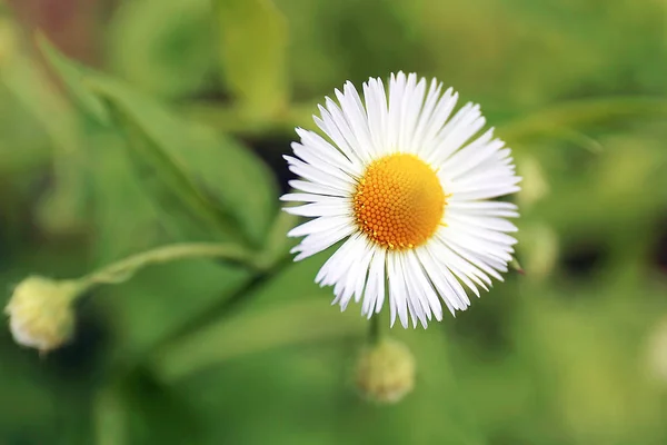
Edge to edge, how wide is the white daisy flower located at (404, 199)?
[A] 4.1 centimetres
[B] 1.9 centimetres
B
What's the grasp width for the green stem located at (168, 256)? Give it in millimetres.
1 millimetre
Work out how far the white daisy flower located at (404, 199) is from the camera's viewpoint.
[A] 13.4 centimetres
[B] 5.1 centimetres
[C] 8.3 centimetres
C
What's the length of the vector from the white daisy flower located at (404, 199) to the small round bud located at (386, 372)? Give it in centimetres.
1.9 centimetres
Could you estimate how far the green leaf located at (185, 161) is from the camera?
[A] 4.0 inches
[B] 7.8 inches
A
